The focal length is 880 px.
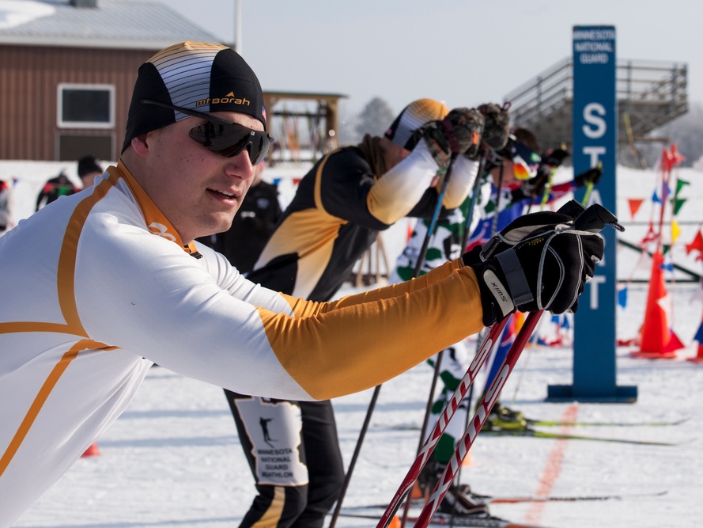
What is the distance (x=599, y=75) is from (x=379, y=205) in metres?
4.35

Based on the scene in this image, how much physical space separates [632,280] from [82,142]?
1498cm

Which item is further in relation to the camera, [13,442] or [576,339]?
[576,339]

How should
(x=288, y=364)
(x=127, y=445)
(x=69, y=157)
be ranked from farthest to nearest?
(x=69, y=157), (x=127, y=445), (x=288, y=364)

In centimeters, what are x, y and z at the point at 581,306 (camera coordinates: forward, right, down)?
(727, 189, 35)

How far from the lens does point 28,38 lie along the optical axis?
22779 millimetres

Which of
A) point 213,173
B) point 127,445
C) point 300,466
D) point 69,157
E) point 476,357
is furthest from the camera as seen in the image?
point 69,157

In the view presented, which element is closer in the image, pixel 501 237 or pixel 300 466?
pixel 501 237

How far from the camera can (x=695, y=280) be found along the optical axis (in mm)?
15180

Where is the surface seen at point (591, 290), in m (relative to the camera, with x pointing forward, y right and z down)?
(7.25, 1.96, 0.22)

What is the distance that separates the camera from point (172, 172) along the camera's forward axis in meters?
1.86

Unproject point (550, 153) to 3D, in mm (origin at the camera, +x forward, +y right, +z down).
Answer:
(5892, 1327, -737)

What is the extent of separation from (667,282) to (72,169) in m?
13.9

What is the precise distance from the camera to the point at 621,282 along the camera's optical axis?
14.7 metres

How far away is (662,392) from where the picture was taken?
24.7 feet

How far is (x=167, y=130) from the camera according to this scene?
1876 millimetres

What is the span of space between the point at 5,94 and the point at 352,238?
21812mm

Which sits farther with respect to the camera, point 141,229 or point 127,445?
point 127,445

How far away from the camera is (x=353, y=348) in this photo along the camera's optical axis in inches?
60.1

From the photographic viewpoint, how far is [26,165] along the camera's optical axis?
2150 centimetres

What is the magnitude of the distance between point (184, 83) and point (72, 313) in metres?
0.58

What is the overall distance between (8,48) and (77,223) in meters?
23.6

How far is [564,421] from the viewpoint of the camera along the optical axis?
6.54m
